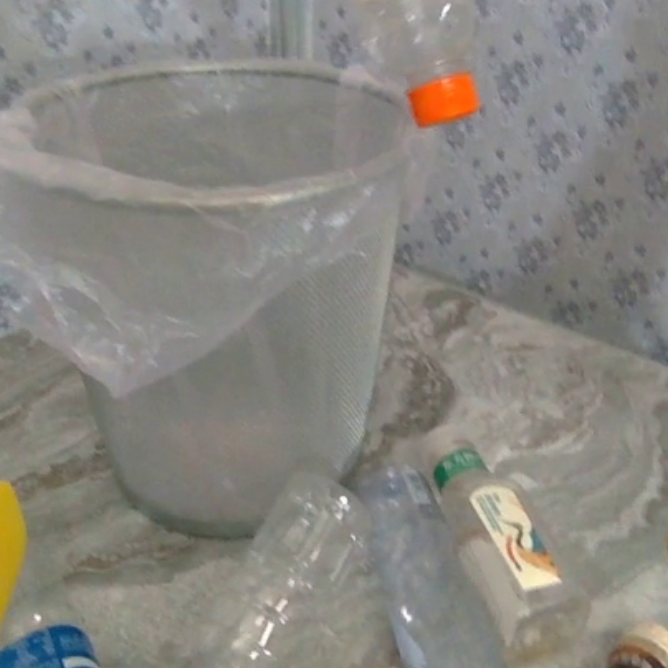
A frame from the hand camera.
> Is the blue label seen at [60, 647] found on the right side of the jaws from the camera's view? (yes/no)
no
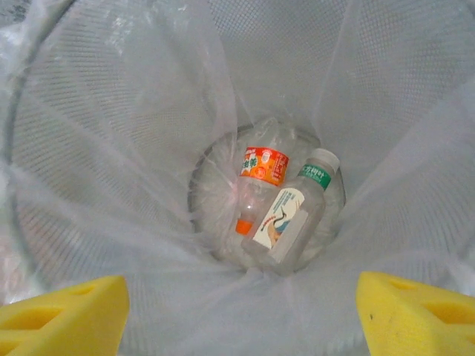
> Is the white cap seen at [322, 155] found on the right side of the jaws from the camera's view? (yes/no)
yes
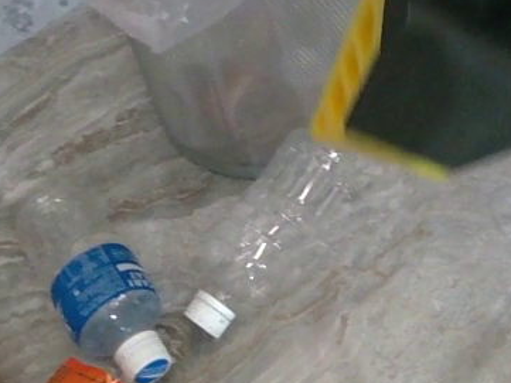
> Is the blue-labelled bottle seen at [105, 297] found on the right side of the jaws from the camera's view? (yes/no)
no
